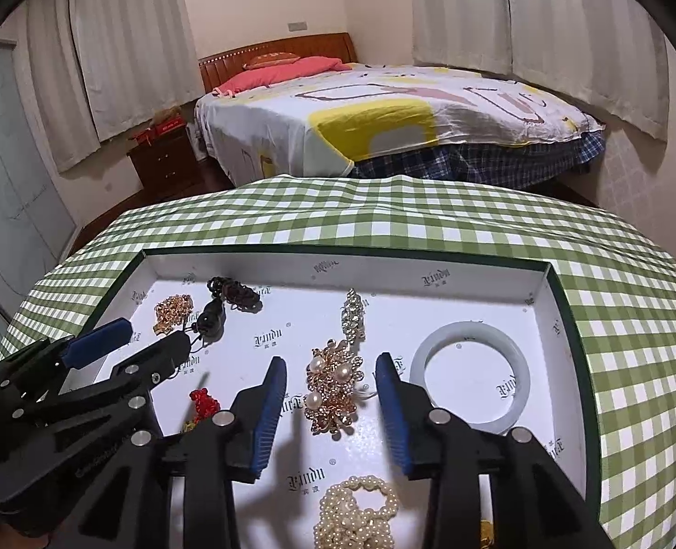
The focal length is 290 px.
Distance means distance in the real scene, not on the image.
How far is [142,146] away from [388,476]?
2115 mm

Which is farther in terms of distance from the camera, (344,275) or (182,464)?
(344,275)

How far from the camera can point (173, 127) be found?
1508mm

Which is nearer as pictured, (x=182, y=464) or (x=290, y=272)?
(x=182, y=464)

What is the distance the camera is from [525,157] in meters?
0.573

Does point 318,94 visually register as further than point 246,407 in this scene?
Yes

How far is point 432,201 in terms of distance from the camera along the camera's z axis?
1.005ft

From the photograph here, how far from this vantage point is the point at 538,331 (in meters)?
0.145

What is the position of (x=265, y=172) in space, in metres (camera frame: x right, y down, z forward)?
(-0.157, -0.227, 0.582)

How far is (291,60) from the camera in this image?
1567 mm

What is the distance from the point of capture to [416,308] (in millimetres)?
172

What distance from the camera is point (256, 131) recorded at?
0.524 metres

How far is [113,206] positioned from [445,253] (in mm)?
2608

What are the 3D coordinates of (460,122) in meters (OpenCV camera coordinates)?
(0.225, -0.282, 0.432)

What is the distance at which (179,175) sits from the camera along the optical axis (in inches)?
67.18

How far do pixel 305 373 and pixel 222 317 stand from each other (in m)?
0.076

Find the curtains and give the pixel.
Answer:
(131, 47)

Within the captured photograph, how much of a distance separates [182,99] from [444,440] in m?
2.382
